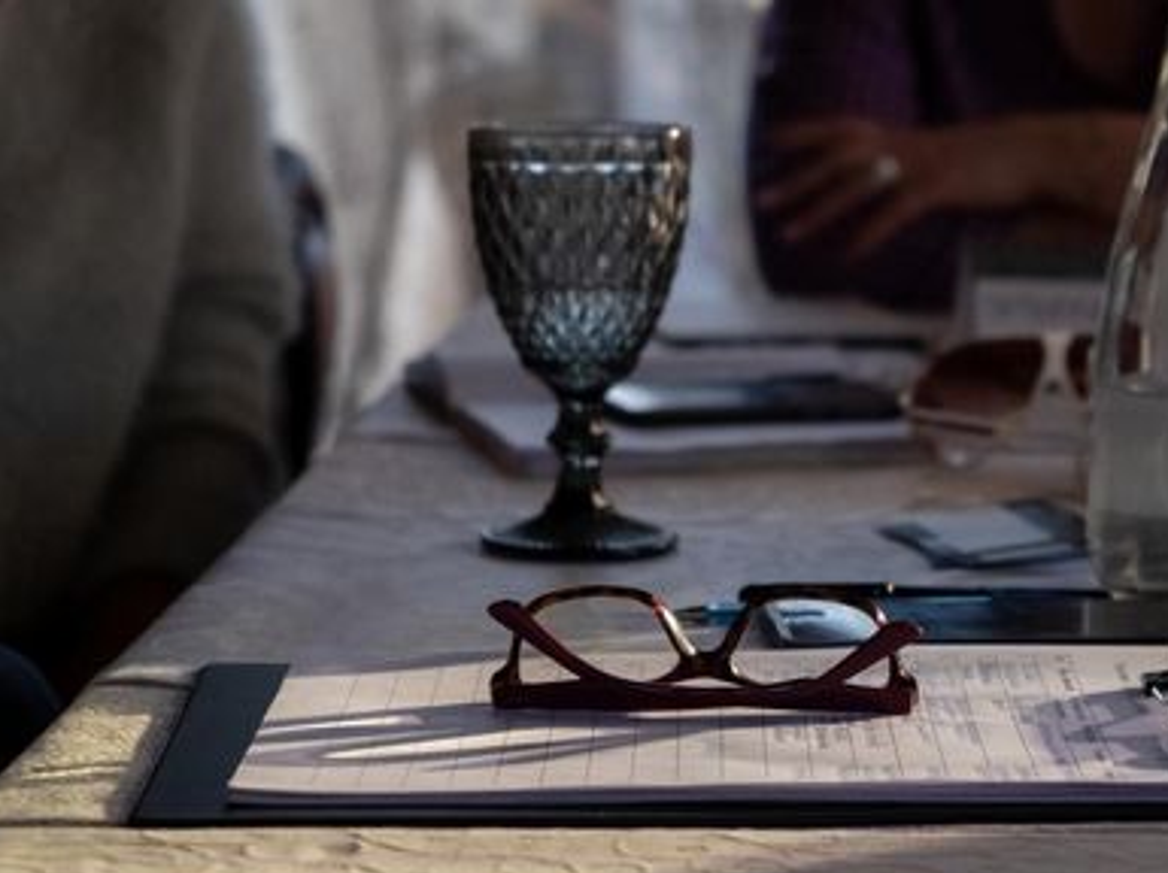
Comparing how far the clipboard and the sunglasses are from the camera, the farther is the sunglasses.
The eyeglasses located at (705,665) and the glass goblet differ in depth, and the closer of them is the eyeglasses.
